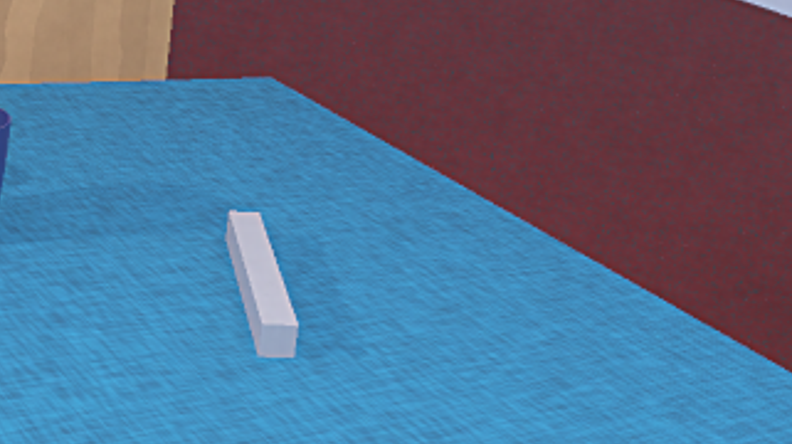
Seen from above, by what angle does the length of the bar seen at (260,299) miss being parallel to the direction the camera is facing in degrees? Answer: 14
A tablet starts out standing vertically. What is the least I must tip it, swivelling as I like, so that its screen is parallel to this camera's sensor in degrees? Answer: 19
